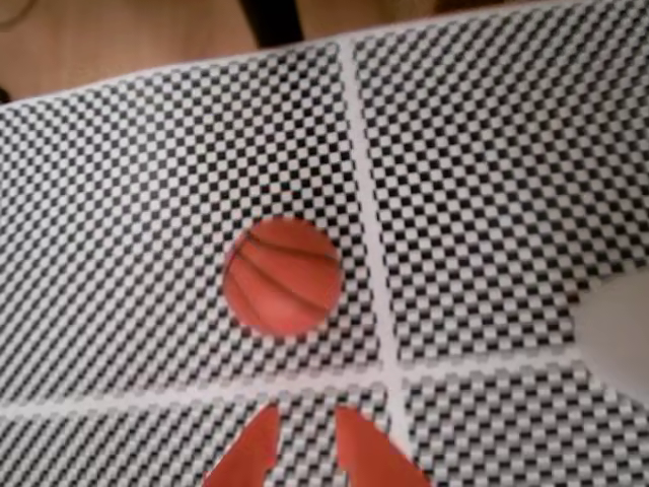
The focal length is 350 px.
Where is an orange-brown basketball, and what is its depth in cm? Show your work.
Pixel: (282, 276)
Edge pixels: (223, 276), (341, 276)
Span in pixels = 341 - 223 = 118 px
Real span ≈ 5.4 cm
Depth = focal length × real span / span in pixels = 350 × 5.4 / 118 = 16.0 cm
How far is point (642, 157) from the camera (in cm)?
19.7
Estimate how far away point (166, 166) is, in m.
0.227
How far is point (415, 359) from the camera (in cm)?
19.5
